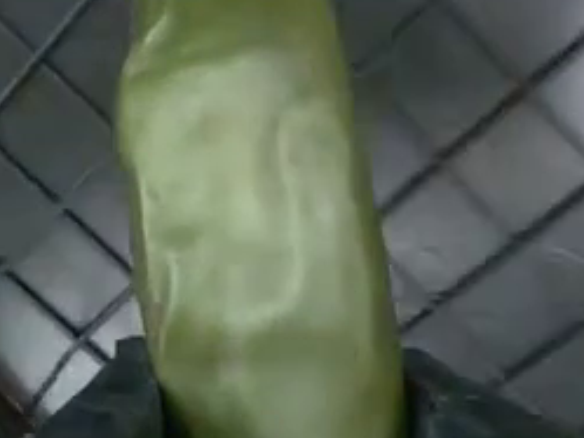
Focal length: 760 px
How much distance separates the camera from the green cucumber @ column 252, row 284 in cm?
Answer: I'd say 8.5 centimetres.
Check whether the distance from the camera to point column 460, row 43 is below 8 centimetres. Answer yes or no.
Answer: No
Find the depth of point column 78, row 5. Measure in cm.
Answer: The camera is 17.1 centimetres from point column 78, row 5.
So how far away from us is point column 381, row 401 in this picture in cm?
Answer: 8.6 centimetres.
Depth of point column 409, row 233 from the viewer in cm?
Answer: Around 18.8 centimetres.
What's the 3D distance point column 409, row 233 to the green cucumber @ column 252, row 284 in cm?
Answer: Approximately 10.8 centimetres.
